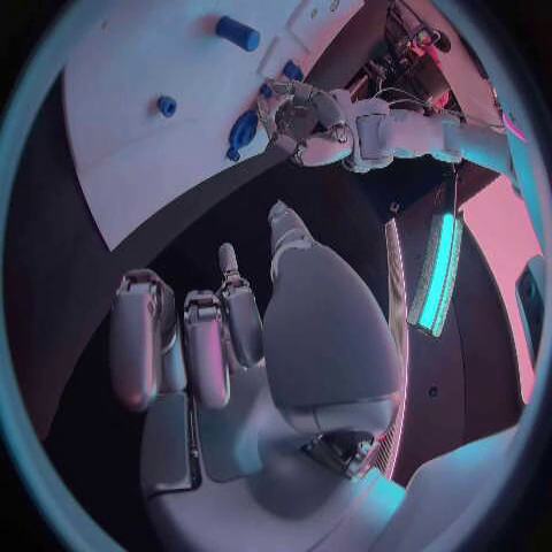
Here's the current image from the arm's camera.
(1) Calculate the distance from the surface at (158, 131) to the surface at (236, 129). [mm]
Solution: 138 mm
(2) Calculate the distance from the surface at (209, 174) to the surface at (178, 170). [mm]
Solution: 83 mm
(3) Calculate the distance from the surface at (219, 161) to the surface at (145, 168). [mm]
Solution: 152 mm
